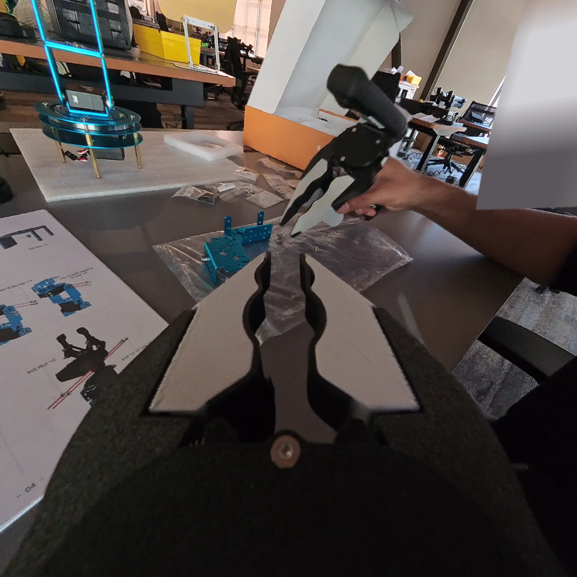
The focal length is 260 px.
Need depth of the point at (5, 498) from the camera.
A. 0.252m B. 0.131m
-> B.
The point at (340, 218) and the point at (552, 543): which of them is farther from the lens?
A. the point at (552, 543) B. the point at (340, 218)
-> B.
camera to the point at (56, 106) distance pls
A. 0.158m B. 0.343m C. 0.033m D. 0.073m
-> B.
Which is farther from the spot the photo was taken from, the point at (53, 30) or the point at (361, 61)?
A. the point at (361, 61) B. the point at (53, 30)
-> B.
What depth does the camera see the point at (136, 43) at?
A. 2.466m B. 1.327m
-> B.
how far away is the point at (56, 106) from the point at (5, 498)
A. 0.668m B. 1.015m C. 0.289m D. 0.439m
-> D.
